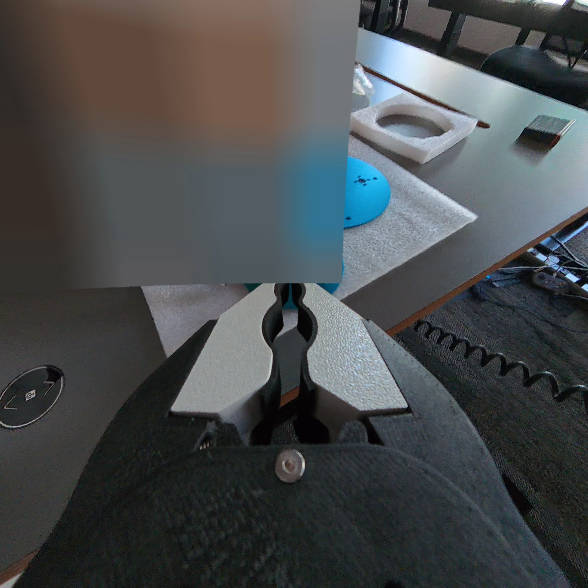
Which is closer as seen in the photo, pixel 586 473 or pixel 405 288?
pixel 405 288

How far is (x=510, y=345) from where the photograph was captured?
0.897m

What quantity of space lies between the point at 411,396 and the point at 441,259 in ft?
0.568

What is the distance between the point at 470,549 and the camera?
0.040m

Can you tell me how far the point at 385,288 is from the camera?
18.8 cm

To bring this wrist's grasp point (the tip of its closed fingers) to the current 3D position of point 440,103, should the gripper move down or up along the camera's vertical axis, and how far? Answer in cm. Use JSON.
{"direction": "up", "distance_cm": 26.9}

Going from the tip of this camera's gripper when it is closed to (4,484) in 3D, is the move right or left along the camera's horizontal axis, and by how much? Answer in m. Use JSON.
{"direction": "left", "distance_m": 0.143}

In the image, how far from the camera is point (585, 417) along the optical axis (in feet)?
2.514

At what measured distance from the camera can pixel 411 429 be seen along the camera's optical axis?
6.0 cm

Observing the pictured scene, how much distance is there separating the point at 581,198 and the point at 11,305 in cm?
51.0

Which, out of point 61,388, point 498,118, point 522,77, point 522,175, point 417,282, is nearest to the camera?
point 61,388

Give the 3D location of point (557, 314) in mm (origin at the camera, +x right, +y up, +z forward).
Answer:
(1029, -81, 964)

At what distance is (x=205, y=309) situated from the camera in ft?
0.573

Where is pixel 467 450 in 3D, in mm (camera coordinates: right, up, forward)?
(40, -36, 56)

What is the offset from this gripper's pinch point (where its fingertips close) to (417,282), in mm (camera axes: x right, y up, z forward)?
(97, -5, 38)

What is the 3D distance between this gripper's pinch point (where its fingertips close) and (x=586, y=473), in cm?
110.8

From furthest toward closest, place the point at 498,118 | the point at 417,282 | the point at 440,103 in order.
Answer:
the point at 440,103 > the point at 498,118 > the point at 417,282

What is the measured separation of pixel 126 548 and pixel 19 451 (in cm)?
15.4

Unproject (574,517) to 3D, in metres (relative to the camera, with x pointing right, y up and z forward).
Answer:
(0.730, -0.581, 0.641)

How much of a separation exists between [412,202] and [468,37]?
3.748 metres

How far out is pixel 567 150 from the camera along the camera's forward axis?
0.977ft

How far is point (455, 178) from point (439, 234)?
100 millimetres

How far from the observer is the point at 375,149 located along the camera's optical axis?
0.297 metres

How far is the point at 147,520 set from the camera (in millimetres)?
43

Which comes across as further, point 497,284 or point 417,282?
point 497,284

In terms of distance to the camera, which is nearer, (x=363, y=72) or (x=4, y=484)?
(x=4, y=484)

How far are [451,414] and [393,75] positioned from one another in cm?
56.1
